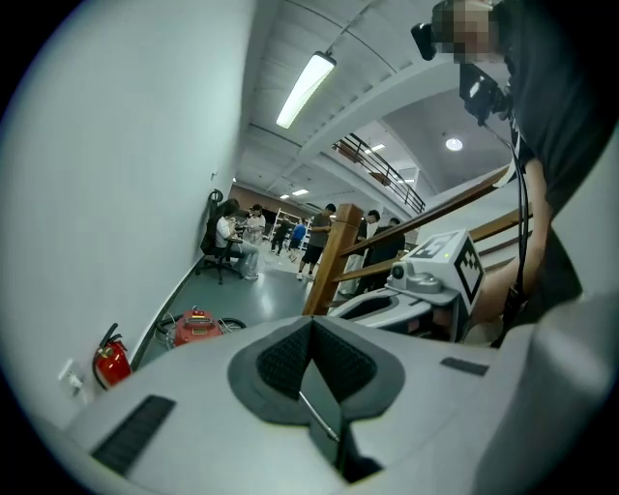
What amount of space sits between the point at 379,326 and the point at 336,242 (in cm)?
102.9

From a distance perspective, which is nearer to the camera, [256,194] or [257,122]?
[257,122]

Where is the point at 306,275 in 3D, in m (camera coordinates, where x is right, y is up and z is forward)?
(-0.067, -0.638, 3.139)

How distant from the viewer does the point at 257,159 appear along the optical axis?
362.2cm

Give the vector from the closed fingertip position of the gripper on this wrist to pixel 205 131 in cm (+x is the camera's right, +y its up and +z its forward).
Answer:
(-80.7, 93.5, 69.8)

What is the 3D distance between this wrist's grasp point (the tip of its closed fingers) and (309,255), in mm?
2802

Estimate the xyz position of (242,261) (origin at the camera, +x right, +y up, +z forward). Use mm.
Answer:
(-1038, -243, 2139)

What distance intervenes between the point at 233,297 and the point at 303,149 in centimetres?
274.3

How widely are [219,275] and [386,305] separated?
81.70 inches

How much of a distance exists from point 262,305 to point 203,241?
3.589 feet

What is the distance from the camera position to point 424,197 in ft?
15.816

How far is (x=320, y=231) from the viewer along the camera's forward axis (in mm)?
2757

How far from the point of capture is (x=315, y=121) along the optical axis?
1806 mm

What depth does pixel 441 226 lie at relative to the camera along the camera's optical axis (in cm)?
155.5

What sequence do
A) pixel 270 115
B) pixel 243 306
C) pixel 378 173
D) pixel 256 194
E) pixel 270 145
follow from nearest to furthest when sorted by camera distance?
1. pixel 243 306
2. pixel 270 115
3. pixel 270 145
4. pixel 378 173
5. pixel 256 194

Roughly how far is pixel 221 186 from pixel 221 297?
1801 millimetres

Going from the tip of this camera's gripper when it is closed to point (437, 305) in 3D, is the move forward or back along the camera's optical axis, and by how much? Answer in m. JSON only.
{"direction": "back", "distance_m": 0.018}

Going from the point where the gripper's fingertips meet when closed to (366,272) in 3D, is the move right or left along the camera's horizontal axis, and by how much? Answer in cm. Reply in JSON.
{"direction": "right", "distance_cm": 34.8}

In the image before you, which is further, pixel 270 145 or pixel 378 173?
pixel 378 173

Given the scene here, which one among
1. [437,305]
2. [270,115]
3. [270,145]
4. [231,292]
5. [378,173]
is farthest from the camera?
[378,173]

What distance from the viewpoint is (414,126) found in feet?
8.255

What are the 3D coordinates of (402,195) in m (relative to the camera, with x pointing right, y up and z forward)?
(3.154, 1.695, 4.280)

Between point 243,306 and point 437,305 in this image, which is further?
point 243,306

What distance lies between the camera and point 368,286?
239.1 centimetres

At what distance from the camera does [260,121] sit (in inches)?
80.45

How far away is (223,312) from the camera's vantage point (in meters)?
1.239

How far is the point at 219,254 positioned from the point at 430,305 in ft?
6.824
